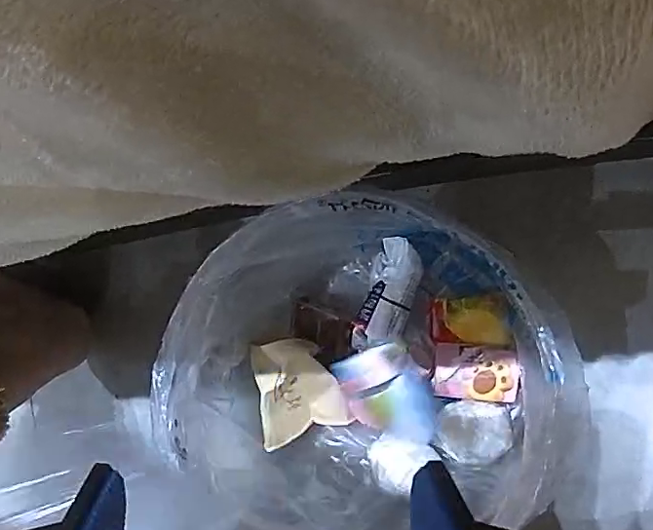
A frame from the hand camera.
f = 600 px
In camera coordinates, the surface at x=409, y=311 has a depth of 17 in.
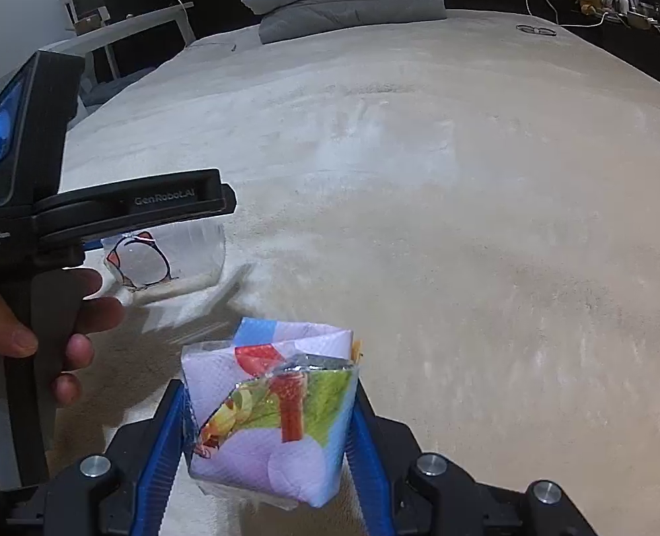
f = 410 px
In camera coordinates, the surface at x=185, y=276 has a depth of 10 in.
